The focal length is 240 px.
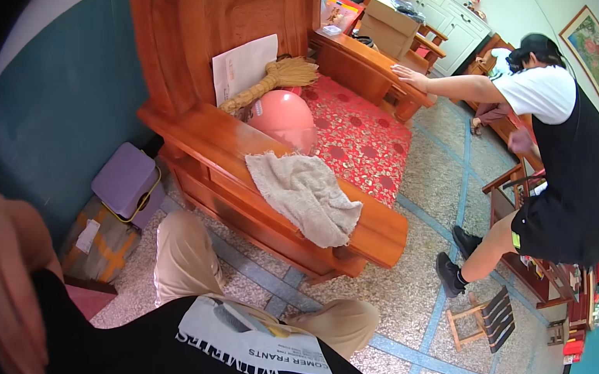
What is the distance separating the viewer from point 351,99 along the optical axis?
35.72 inches

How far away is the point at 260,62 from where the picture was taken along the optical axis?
673 millimetres

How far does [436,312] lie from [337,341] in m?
0.805

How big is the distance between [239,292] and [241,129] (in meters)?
0.677

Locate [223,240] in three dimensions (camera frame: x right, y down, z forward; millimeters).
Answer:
(-327, 221, 958)

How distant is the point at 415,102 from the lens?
2.726ft

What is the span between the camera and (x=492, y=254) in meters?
0.728

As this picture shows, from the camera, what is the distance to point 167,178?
1.032 meters

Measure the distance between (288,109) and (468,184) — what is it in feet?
4.986

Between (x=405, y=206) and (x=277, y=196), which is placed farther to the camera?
(x=405, y=206)

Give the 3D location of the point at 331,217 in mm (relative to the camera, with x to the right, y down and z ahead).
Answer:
(58, 57, 434)

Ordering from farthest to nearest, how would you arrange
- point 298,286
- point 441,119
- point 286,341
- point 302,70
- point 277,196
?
point 441,119 → point 298,286 → point 302,70 → point 277,196 → point 286,341

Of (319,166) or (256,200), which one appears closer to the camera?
(319,166)

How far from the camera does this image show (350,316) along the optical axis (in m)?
0.524

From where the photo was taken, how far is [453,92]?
2.196 ft

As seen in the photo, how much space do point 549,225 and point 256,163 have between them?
86.9 centimetres

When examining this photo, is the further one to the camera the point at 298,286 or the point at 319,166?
the point at 298,286

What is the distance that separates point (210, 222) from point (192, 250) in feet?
1.569

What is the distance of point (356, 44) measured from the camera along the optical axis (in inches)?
31.92

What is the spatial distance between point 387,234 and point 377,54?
729mm

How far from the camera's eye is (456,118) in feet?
5.924

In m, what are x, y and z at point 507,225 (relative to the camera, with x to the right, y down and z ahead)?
(0.792, 0.131, 0.644)

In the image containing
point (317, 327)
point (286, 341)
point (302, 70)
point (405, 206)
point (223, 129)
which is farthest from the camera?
point (405, 206)
